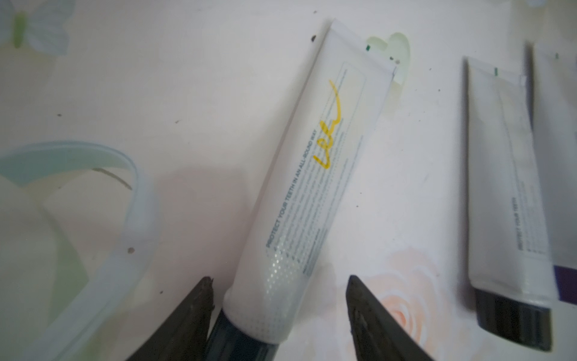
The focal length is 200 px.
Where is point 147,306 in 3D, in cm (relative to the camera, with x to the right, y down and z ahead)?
(-6.3, 5.6, 9.3)

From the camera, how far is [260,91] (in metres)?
0.11

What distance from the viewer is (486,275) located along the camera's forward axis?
11.1cm

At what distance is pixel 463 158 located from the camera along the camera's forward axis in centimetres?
13.2

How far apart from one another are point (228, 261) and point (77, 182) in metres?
0.08

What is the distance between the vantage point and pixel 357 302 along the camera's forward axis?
84mm

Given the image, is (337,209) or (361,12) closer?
(337,209)

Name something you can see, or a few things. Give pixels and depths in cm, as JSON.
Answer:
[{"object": "white toothpaste tube", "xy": [315, 161], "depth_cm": 9.9}]

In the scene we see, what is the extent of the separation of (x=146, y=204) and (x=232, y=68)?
0.08 meters

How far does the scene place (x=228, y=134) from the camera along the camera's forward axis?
10.6 centimetres

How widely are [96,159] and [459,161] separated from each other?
0.20m

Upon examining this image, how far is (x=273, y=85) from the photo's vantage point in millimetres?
113

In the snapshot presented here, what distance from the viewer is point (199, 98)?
105 mm

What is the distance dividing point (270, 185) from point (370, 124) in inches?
2.54

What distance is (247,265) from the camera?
90mm

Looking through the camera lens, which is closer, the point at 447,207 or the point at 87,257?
the point at 87,257

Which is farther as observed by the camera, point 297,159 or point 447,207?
point 447,207

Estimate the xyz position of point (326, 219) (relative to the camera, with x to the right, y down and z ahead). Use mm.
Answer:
(21, 21, 102)
